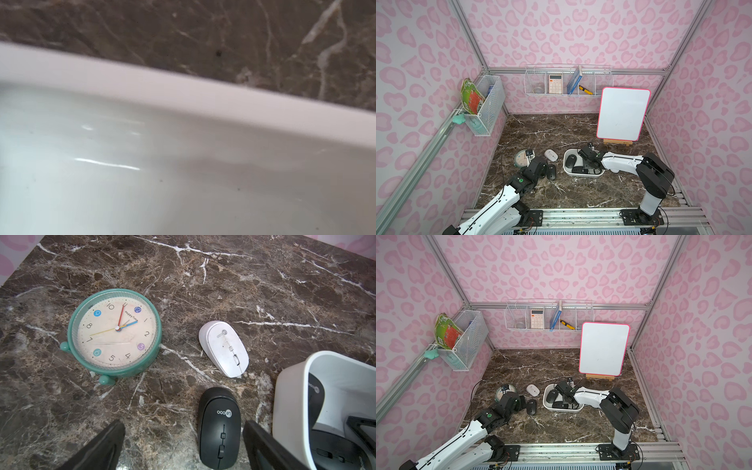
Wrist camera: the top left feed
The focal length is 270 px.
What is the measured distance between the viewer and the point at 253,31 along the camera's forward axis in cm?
11.7

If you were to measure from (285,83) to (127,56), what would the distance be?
66mm

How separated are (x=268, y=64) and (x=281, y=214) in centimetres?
5.9

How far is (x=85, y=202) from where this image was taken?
4.19 inches

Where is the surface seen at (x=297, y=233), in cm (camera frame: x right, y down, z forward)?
(4.5, 4.4, 10.2)

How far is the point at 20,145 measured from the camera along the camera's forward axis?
110 mm

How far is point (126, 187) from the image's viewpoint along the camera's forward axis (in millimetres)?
107

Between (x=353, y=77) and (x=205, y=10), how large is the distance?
68 millimetres

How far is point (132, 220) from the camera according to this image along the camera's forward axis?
0.105 metres

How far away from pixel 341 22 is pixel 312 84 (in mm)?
28

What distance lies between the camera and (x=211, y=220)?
0.341 ft

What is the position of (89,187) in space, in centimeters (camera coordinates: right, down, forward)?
(-3.8, 2.6, 10.7)

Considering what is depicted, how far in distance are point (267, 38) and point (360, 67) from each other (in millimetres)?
42

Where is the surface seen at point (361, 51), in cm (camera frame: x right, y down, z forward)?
(7.5, -2.6, 11.4)

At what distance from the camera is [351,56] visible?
0.114 metres

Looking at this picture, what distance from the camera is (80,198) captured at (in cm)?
10.7

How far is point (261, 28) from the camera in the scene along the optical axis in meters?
0.117

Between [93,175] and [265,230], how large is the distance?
0.236 ft
